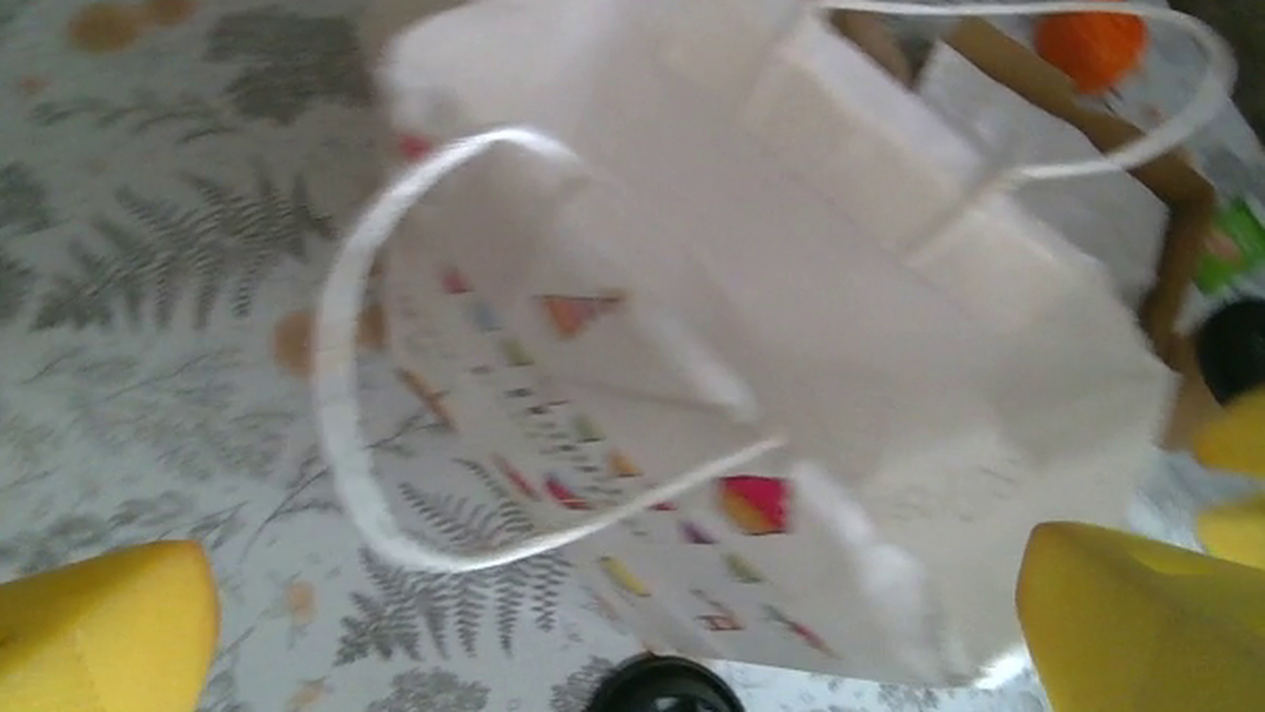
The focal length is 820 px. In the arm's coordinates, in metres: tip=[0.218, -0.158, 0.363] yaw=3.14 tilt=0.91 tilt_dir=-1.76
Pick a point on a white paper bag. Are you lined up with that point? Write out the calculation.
White paper bag: pixel (665, 349)
Spot straight below the gripper: (449, 632)
Offset right in the picture ≈ 0.034 m
Offset up in the picture ≈ 0.060 m
Picture right, in the arm's axes = (cos(yaw), sin(yaw)) = (cos(3.14), sin(3.14)) = (-1.000, 0.002)
Picture up, in the arm's axes = (-sin(yaw), cos(yaw)) = (-0.002, -1.000)
Move = offset right · picture right + offset up · picture up = 0.034 · (-1.000, 0.002) + 0.060 · (-0.002, -1.000) = (-0.034, -0.060) m
Target = tip + move = (0.218, -0.158) + (-0.034, -0.060) = (0.184, -0.218) m
Distance to move = √((-0.034)² + (-0.060)²) = 0.069 m
Lined up (within 0.02 m)? 0.069 ≥ 0.02, so no
